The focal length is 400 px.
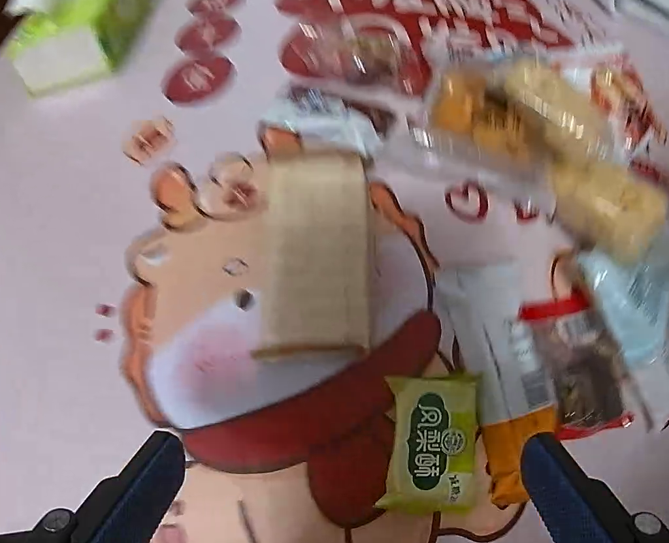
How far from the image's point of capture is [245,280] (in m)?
0.21

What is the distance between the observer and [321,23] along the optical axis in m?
0.31

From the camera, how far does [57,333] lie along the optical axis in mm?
195

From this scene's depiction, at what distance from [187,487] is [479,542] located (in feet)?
0.50

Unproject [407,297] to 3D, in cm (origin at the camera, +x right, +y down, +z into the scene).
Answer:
(3.9, 1.3, 21.2)

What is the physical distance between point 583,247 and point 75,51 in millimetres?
408

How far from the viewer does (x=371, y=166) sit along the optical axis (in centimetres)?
24.5

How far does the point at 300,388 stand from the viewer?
0.19 metres

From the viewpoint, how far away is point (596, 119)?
0.20 meters

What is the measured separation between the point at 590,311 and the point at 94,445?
0.30 meters

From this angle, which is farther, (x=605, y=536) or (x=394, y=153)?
(x=394, y=153)

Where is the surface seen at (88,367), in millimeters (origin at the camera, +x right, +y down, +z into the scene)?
(-137, 49, 188)

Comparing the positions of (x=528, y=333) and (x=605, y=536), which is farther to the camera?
(x=528, y=333)

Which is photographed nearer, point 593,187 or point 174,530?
point 174,530

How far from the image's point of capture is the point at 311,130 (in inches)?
9.47

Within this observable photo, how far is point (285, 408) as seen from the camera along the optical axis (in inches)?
7.34

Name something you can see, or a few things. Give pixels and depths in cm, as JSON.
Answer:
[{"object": "tan cardboard box", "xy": [315, 257], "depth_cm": 20.4}, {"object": "small green wrapped pastry", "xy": [433, 444], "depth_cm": 16.7}]

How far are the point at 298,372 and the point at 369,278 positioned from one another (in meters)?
0.06
